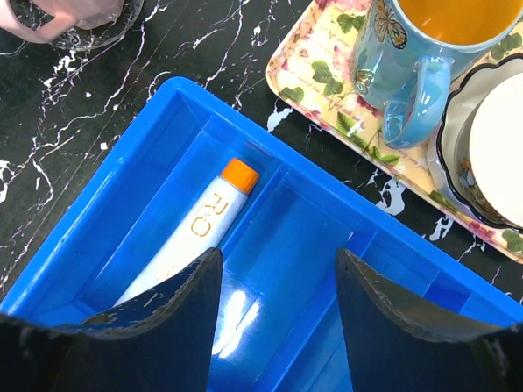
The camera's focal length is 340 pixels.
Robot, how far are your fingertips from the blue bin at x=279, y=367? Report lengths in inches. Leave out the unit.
5.6
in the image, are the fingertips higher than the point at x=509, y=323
yes
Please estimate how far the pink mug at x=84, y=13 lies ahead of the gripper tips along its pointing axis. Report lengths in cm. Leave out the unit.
21.4
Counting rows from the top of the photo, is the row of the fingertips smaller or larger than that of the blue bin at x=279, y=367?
smaller
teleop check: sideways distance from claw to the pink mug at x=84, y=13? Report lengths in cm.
left by 15.5
